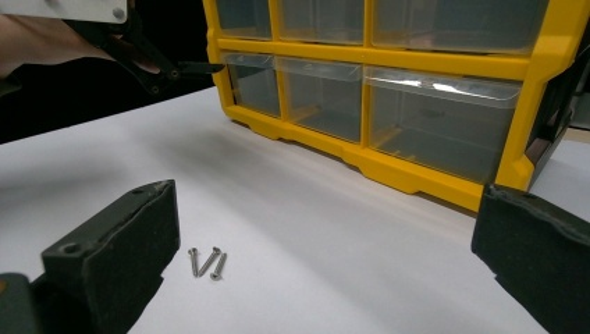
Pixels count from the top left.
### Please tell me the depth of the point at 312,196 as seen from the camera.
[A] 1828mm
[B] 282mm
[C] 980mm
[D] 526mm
[B]

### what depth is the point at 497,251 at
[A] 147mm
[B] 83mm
[B]

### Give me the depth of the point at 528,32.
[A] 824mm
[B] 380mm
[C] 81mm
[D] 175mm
[D]

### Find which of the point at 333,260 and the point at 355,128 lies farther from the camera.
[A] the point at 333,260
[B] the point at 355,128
[B]

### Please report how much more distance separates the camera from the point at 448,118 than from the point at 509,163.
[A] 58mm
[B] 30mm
[B]

